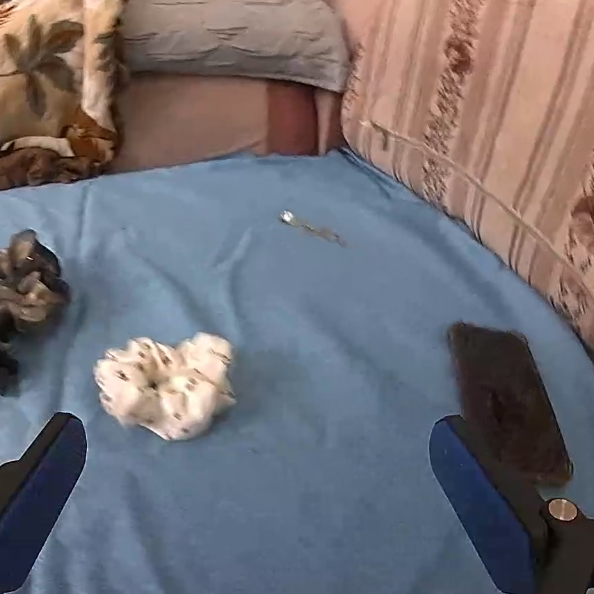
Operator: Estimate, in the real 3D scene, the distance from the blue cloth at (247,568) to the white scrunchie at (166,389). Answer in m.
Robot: 0.113 m
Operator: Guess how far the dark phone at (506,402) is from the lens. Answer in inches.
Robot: 10.3 in
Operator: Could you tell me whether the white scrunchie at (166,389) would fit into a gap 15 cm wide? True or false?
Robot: true
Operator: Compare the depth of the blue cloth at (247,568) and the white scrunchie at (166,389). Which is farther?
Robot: the white scrunchie
